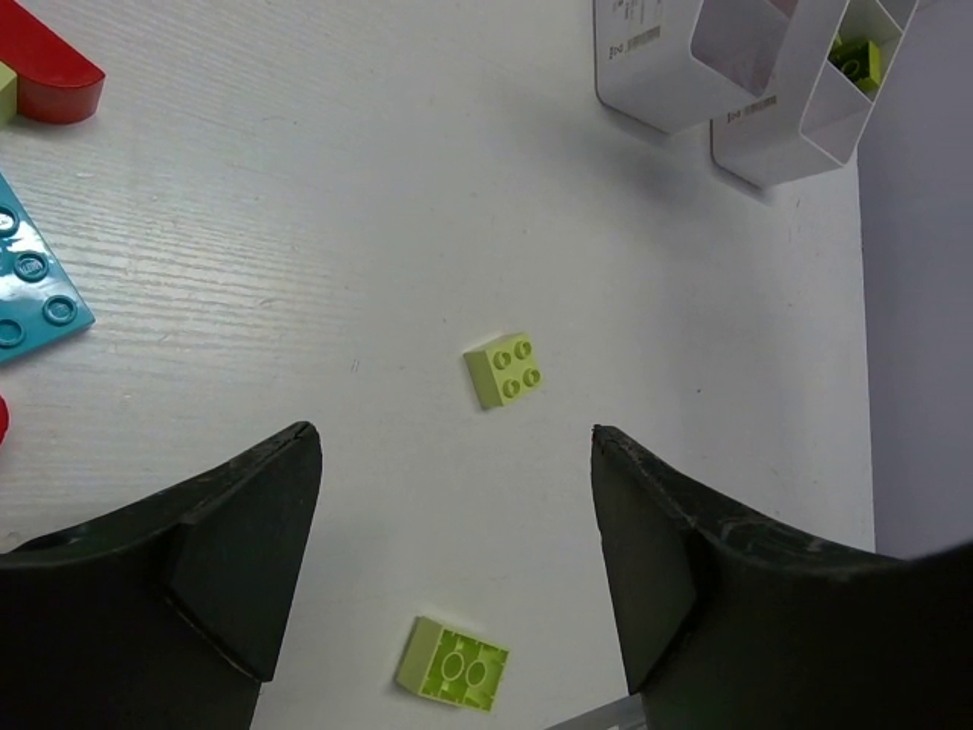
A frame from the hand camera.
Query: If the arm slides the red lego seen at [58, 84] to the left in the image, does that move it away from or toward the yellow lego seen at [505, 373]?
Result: away from
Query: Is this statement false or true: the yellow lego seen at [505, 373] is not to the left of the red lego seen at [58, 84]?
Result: true
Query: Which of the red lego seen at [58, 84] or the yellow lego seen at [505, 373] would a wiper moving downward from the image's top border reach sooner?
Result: the red lego
